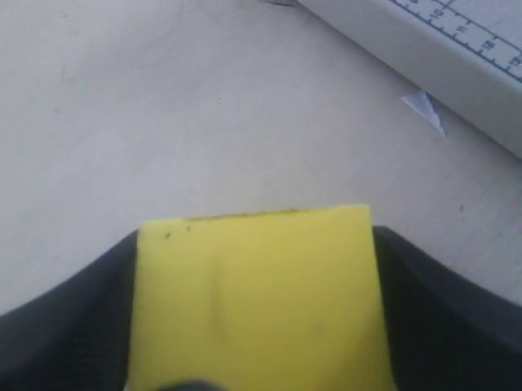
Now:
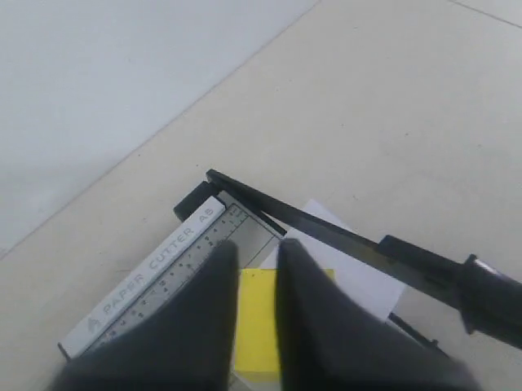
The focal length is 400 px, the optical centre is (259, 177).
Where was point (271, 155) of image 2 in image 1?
out of view
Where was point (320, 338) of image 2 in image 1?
on the gripper
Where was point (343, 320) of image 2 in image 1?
on the gripper
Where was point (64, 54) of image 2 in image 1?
out of view
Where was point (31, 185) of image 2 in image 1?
out of view
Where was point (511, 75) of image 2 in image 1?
out of view
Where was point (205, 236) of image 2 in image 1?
out of view
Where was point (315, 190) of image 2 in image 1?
out of view
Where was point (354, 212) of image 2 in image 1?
out of view
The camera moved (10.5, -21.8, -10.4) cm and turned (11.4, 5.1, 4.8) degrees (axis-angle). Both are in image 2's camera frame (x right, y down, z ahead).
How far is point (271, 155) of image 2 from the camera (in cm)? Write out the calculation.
Same point in image 1: out of view, so can't triangulate
Depth by eye ≈ 42.2 cm
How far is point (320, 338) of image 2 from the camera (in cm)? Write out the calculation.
Same point in image 1: it moves with the camera, so can't triangulate
Depth by eye ≈ 6.6 cm
